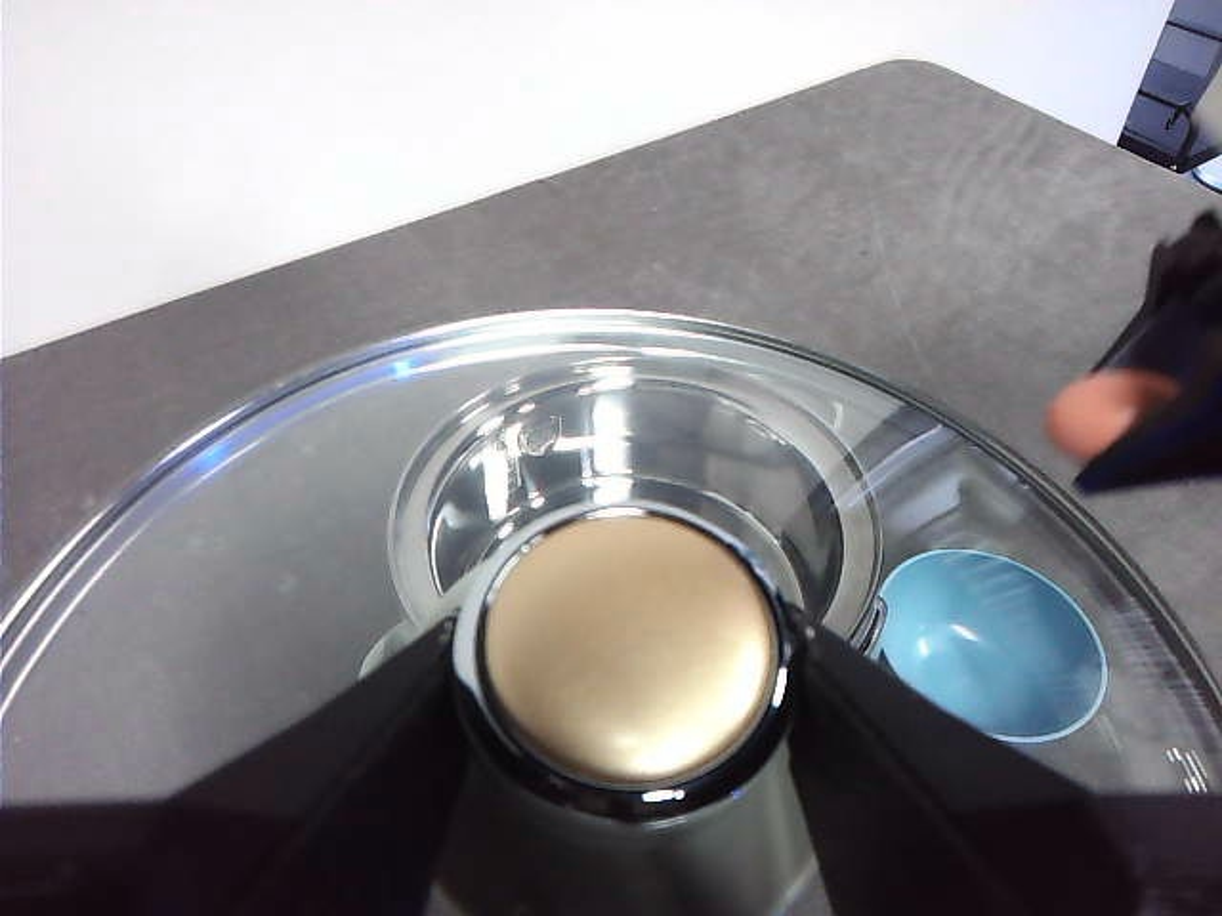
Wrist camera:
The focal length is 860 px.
**What's the camera's distance to the round chrome-ringed knob? Tell me briefly.**
Estimated at 10.3 cm.

**Tell me how wide the round chrome-ringed knob is. Tell me briefly.**
Just about 3.6 cm.

